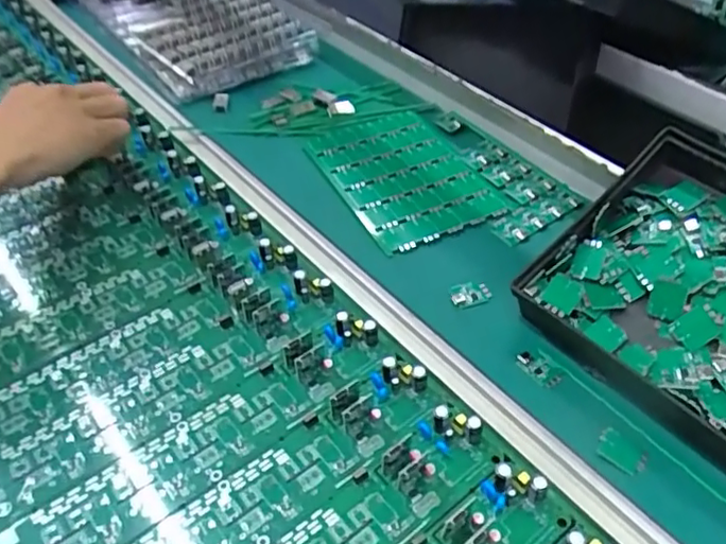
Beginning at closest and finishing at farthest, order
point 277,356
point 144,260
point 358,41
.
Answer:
point 277,356 → point 144,260 → point 358,41

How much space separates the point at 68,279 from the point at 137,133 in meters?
0.186

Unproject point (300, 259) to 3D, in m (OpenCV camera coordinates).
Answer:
(-0.046, -0.010, 0.485)

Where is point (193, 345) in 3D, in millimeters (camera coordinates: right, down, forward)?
(-112, 49, 439)

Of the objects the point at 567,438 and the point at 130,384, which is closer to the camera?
the point at 567,438

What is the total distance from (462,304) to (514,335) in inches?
1.72

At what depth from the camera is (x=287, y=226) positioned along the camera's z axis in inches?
20.64

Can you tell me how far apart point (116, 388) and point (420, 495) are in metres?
0.203

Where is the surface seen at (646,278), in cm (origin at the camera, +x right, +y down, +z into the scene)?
(18.2, 0.4, 39.6)

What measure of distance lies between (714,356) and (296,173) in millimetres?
405

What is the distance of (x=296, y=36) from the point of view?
2.370ft

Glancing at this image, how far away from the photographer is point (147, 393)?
412 millimetres

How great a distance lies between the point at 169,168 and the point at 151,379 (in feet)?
0.755

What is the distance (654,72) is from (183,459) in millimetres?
520

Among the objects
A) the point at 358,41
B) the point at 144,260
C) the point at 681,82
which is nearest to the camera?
the point at 144,260

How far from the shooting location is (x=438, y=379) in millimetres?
397

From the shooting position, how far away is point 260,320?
43.9 cm

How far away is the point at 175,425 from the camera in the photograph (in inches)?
15.51

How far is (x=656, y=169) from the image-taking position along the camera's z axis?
449 mm

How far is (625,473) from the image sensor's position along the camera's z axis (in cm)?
33.9

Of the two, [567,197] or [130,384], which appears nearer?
[130,384]

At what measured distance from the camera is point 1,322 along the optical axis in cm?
46.2
